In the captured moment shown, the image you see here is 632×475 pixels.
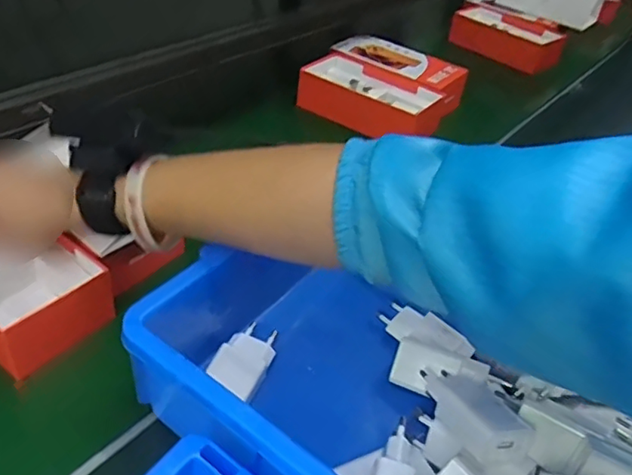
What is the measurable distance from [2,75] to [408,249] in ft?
3.805

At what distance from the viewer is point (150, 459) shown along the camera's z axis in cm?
39.2

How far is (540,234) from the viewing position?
0.248 metres

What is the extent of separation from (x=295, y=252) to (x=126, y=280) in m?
0.167

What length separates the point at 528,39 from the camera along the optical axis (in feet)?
3.142

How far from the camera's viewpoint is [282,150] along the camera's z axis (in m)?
0.340

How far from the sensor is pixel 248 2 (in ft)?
5.113

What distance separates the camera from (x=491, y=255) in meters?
0.264

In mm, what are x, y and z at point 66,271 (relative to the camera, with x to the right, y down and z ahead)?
(-200, 27, 459)

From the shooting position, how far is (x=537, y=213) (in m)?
0.252

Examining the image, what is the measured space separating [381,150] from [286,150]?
59mm

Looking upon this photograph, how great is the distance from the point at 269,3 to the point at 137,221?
4.675 ft

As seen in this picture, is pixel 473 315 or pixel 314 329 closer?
pixel 473 315

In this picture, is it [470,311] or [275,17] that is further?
[275,17]

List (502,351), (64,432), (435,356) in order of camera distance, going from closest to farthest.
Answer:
(502,351)
(435,356)
(64,432)

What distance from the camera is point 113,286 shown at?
0.449m

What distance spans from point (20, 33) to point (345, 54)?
2.399 feet

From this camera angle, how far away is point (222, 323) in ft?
1.451

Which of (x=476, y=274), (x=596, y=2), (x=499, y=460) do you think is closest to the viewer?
(x=476, y=274)

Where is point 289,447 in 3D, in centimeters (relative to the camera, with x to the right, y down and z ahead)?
(-1.3, 10.5, 29.1)

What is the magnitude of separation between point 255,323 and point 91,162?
0.171m

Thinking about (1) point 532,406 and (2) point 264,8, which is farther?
(2) point 264,8

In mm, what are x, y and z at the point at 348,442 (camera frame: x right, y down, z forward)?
(23, 144, 406)
